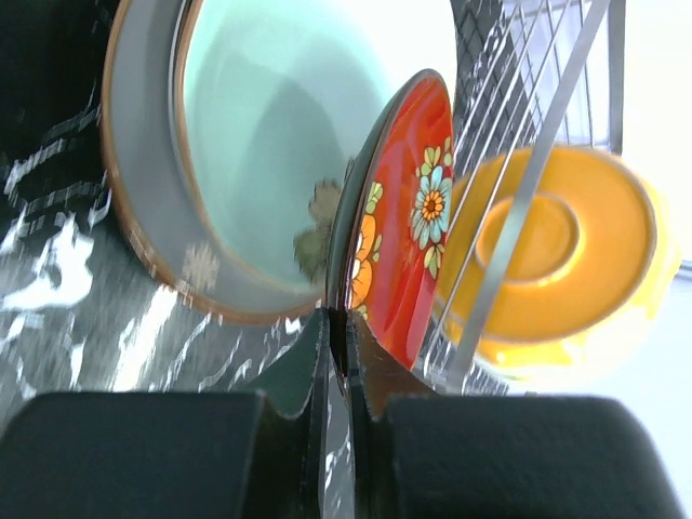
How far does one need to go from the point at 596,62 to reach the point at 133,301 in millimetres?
522

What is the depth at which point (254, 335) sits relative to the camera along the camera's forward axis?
0.289 metres

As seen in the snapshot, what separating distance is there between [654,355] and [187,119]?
36.56 inches

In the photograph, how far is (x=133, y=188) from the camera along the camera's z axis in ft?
0.549

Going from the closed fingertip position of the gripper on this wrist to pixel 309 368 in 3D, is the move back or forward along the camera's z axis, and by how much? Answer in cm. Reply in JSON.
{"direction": "back", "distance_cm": 6.1}

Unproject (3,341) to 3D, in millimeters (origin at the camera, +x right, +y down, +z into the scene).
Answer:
(-146, 33, 177)

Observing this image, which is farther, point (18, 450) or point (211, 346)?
point (211, 346)

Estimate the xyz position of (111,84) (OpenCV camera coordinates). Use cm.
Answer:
(-8.5, -6.5, 15.1)

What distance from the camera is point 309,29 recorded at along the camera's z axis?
19.4cm

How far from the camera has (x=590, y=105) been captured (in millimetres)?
529

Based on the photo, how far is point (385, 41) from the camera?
230 mm

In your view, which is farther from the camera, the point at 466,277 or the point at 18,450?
the point at 466,277

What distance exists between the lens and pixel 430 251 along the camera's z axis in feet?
0.765

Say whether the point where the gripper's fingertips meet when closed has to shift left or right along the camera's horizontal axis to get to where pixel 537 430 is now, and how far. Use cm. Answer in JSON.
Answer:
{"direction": "right", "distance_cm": 1.7}

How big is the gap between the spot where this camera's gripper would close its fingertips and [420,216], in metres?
0.091

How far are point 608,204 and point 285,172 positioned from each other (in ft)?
0.774

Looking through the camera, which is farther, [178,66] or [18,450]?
[178,66]

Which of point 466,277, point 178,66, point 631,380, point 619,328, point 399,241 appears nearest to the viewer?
point 178,66

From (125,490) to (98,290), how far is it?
0.661 feet

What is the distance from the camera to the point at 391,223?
0.660ft

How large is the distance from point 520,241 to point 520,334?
0.073 meters

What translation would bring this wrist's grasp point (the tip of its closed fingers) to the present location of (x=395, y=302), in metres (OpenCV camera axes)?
(0.027, 0.001, 0.074)

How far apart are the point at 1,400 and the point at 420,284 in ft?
0.690

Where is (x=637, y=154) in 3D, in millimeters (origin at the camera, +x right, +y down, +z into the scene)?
(404, -153, 582)

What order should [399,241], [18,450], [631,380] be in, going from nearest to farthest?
[18,450] → [399,241] → [631,380]

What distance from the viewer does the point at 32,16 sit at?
0.520ft

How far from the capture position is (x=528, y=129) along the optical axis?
1.956 feet
